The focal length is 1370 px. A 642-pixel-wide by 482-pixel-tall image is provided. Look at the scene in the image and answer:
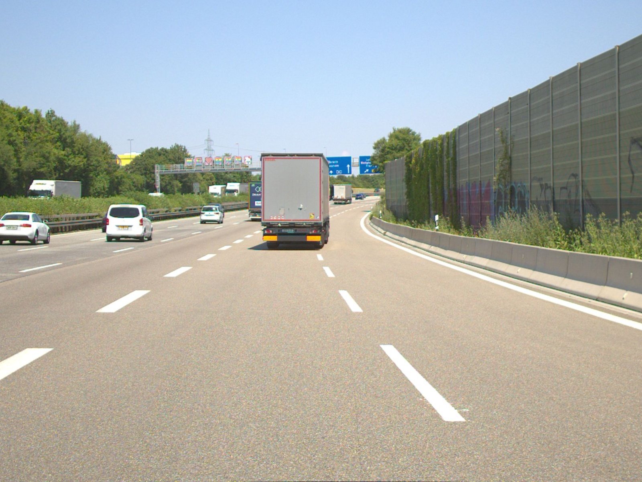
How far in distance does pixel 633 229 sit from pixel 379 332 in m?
10.5

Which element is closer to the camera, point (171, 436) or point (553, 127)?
point (171, 436)

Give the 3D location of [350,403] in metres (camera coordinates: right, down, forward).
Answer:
(0.25, 1.32, 11.31)

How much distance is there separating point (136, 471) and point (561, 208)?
33.8m

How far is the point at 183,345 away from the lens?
16.1 metres

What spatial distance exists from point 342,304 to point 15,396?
12.4 m

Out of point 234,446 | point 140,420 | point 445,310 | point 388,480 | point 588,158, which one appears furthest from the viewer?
point 588,158

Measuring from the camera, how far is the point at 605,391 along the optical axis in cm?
1214

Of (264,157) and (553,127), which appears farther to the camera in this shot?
(264,157)

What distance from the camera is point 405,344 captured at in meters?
16.5

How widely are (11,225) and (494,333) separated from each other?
4297 cm

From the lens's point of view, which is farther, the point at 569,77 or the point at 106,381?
the point at 569,77

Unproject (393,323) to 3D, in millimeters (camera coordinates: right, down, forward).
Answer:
(1032, 1161, 19604)

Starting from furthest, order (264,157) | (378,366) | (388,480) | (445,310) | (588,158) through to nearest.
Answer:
(264,157) → (588,158) → (445,310) → (378,366) → (388,480)

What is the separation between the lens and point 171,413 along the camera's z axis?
10.7 meters

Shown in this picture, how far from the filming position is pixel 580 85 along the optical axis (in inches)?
1479

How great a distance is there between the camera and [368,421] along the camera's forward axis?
10.4 m

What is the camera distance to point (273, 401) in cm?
1144

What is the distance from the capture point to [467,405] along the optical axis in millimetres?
11191

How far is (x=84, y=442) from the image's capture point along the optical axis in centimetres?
931

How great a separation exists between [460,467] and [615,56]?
26.5m

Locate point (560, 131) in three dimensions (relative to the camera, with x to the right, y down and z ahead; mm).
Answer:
(7144, -3228, 40942)

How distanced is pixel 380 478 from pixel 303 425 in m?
2.12
